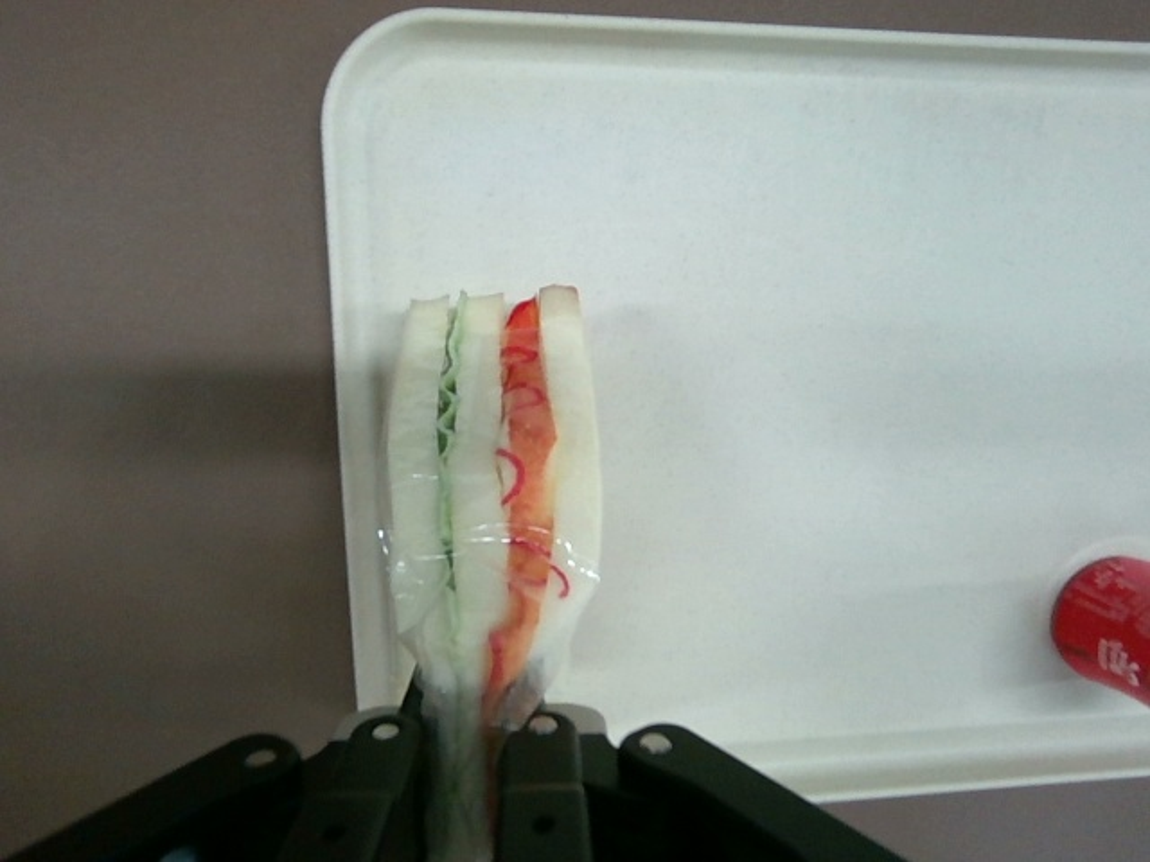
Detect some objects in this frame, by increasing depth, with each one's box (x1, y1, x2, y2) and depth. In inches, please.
1. white plastic tray: [323, 11, 1150, 799], 9.6 in
2. red can: [1051, 557, 1150, 706], 10.2 in

